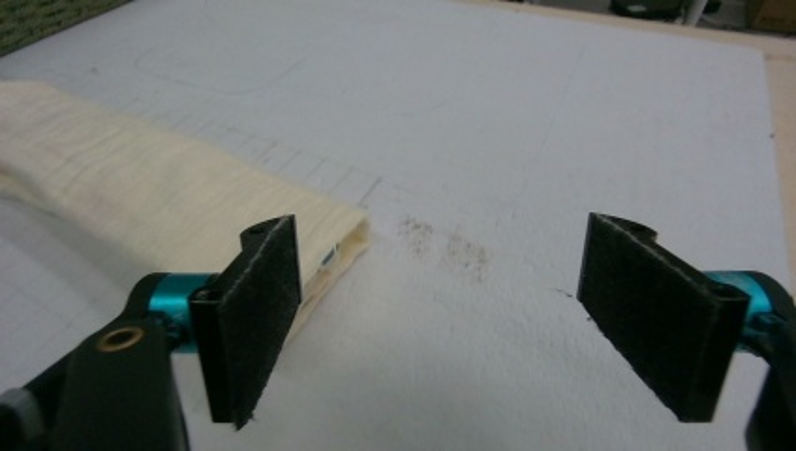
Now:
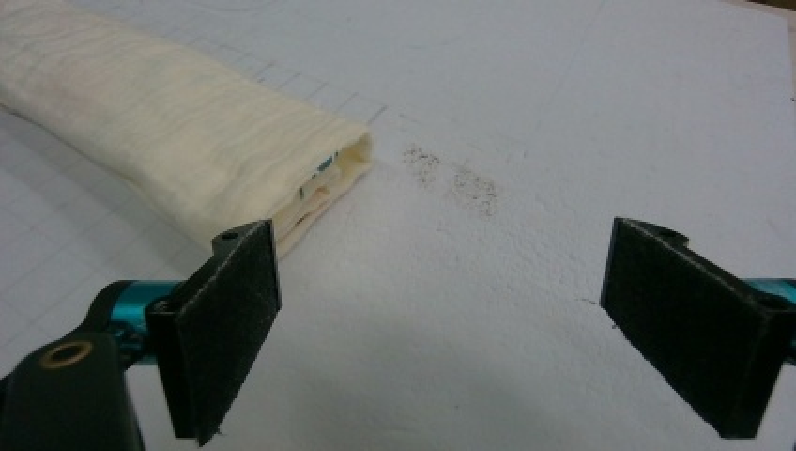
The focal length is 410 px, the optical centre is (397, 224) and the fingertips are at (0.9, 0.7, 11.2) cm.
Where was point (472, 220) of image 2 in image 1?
[464, 288]
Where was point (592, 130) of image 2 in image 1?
[576, 185]
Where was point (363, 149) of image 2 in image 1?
[361, 230]
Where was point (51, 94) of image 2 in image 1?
[89, 201]
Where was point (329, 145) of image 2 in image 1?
[330, 238]
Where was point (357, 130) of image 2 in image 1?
[355, 217]
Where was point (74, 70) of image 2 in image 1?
[110, 179]
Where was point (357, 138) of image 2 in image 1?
[355, 225]
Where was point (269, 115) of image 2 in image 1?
[276, 209]
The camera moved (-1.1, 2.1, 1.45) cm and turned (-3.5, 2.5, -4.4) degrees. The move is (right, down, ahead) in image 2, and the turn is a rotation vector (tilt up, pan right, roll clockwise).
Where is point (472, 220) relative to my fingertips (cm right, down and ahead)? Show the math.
Same point in image 1: (464, 288)
Lens distortion: small
Corrected for the turn = (464, 288) rotated by (3.5, -2.5, 4.4) degrees = (441, 266)
Parallax in y = 266 - 220 = 46 px
Pixels from centre = 266 - 224 = 42 px
Depth = (focal length × move down - pixels from centre × move ahead) / parallax = (410 × 2.1 - 42 × 1.45) / 46 = (861 - 60.9) / 46 = 800.1 / 46 = 17.4 cm
Right of the camera = (x - centre x) × depth / focal length = (472 - 397) × 17.4 / 410 = 3.2 cm
Down from the camera = (y - centre y) × depth / focal length = (220 - 224) × 17.4 / 410 = -0.2 cm
Offset = (right, down, depth) - fingertips = (3.2, -0.2, 17.4) - (0.9, 0.7, 11.2) = (2.3, -0.9, 6.2) cm
Between the fingers? no
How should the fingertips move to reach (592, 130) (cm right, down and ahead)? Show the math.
Same point in image 1: (576, 185)
Lens distortion: small
Corrected for the turn = (576, 185) rotated by (3.5, -2.5, 4.4) degrees = (560, 174)
Parallax in y = 174 - 130 = 44 px
Pixels from centre = 174 - 224 = -50 px
Depth = (focal length × move down - pixels from centre × move ahead) / parallax = (410 × 2.1 - (-50) × 1.45) / 44 = (861 - (-72.5)) / 44 = 933.5 / 44 = 21.2 cm
Right of the camera = (x - centre x) × depth / focal length = (592 - 397) × 21.2 / 410 = 10.1 cm
Down from the camera = (y - centre y) × depth / focal length = (130 - 224) × 21.2 / 410 = -4.9 cm
Offset = (right, down, depth) - fingertips = (10.1, -4.9, 21.2) - (0.9, 0.7, 11.2) = (9.2, -5.6, 10.0) cm
Between the fingers? no
